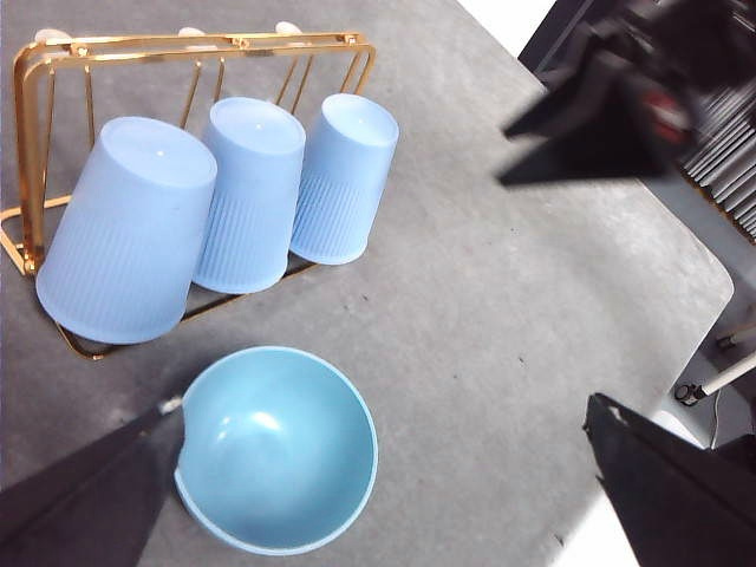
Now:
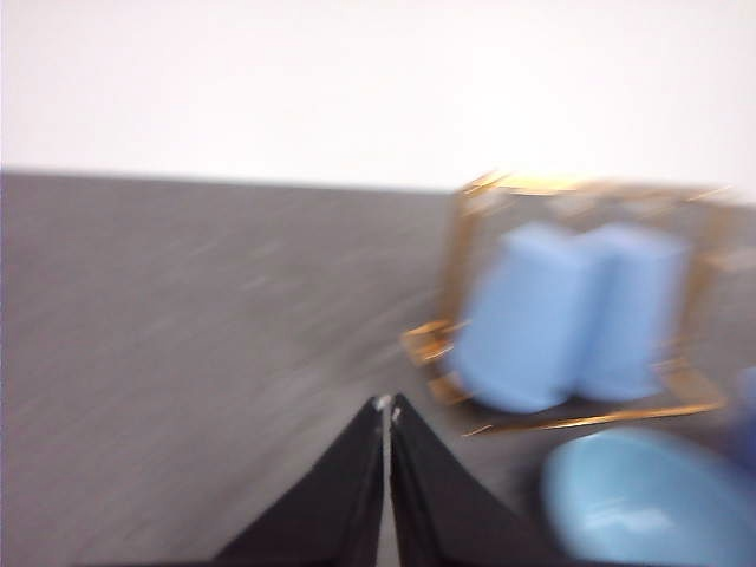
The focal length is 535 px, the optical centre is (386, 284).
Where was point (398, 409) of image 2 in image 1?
on the gripper
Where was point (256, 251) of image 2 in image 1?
hidden
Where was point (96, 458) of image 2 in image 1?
out of view
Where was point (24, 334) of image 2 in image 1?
out of view
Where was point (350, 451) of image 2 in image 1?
on the gripper
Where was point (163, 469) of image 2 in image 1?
out of view
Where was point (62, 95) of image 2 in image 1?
out of view
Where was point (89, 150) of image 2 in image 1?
out of view
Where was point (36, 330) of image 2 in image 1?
out of view
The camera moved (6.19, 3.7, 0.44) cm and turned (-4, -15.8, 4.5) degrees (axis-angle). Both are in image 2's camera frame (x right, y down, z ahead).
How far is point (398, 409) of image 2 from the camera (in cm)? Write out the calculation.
Same point in image 1: it moves with the camera, so can't triangulate
Depth by eye ≈ 11.4 cm
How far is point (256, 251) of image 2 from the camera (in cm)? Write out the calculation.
Same point in image 1: hidden, so can't triangulate
Depth by eye ≈ 54.8 cm
